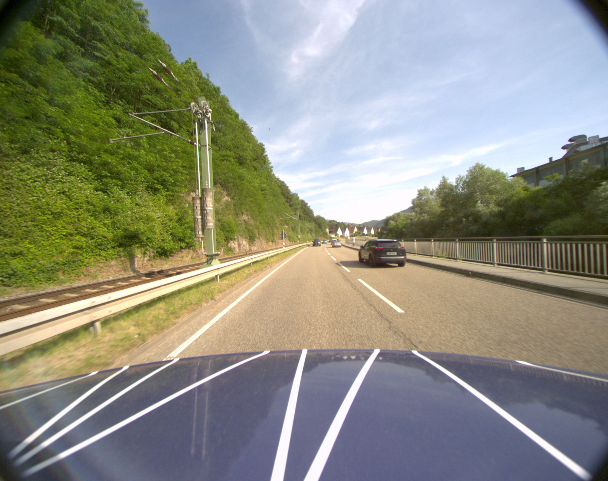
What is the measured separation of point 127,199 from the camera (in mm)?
14908

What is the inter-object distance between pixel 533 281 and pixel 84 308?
13.3 meters

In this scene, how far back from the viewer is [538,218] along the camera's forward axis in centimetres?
2526

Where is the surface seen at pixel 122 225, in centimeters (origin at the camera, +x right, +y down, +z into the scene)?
(-1128, -108, 1315)

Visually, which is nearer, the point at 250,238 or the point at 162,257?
the point at 162,257

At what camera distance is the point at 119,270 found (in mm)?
11945

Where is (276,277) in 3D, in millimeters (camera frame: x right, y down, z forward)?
(-1369, 1627, 10213)

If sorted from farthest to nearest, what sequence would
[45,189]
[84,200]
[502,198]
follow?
[502,198] > [84,200] > [45,189]

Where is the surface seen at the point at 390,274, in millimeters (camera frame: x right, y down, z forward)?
(3946, 1458, 9843)

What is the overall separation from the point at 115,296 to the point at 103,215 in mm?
9172

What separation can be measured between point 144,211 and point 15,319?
1226 cm

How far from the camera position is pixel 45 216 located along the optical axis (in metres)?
10.5

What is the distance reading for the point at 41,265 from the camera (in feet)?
31.1

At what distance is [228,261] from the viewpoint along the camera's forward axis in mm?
18092

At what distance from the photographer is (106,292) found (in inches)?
311

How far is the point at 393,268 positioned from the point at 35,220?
16962mm

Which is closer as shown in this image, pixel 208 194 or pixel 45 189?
pixel 208 194

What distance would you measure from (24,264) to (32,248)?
92 cm

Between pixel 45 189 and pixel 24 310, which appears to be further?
pixel 45 189

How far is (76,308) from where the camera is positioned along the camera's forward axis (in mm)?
5986

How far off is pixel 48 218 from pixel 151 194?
7.15 meters

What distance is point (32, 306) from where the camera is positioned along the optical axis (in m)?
6.22

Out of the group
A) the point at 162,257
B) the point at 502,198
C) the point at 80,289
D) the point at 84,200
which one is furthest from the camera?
the point at 502,198
